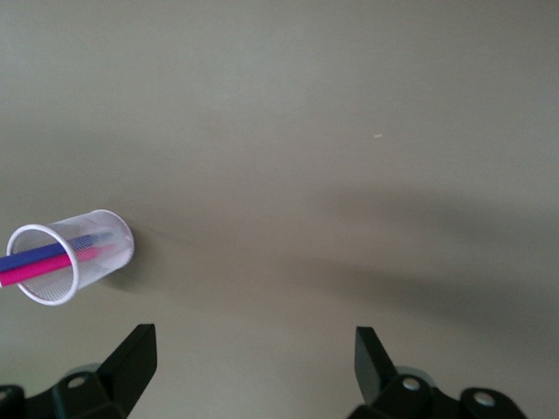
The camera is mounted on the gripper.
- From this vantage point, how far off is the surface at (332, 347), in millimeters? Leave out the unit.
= 408
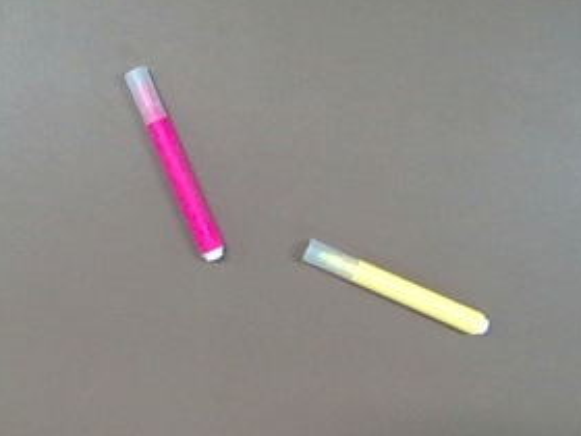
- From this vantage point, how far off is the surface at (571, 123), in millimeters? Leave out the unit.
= 564
